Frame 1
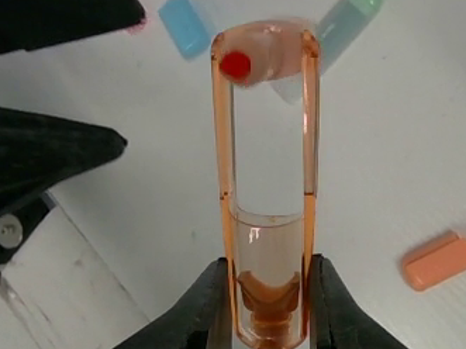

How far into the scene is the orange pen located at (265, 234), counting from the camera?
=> 14.5 cm
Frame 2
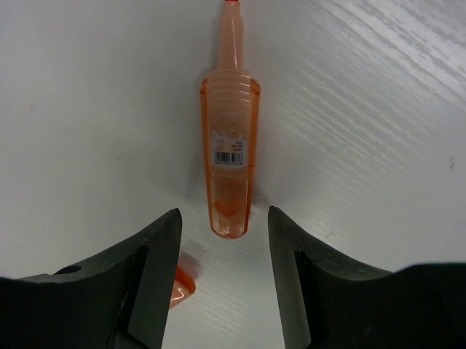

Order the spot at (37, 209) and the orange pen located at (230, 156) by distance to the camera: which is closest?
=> The orange pen located at (230, 156)
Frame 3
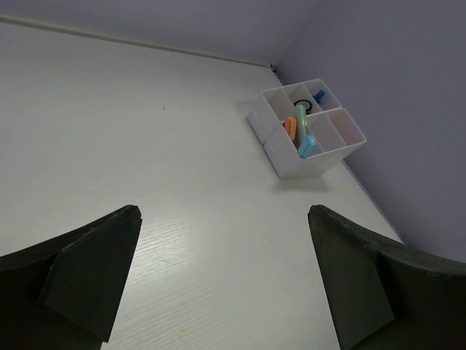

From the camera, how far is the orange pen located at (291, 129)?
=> 57.5 cm
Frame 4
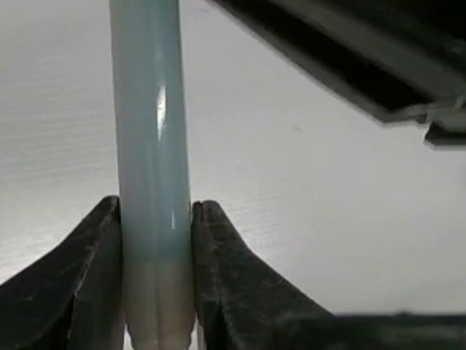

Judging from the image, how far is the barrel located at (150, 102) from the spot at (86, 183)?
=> 21.6 cm
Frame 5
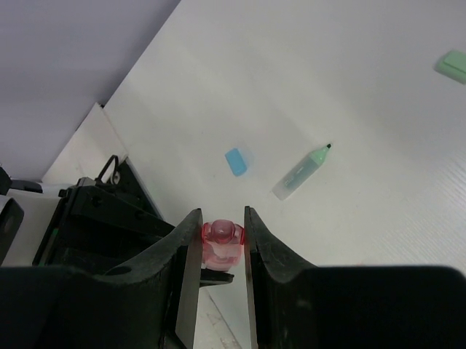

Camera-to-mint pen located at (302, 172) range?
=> 41.0 cm
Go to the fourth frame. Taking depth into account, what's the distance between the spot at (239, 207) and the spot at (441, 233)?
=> 13.8 cm
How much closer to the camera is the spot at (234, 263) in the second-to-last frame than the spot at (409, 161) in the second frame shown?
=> 3.1 cm
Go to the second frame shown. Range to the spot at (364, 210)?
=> 14.6 cm
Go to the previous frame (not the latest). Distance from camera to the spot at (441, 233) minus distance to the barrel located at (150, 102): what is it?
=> 28.2 cm
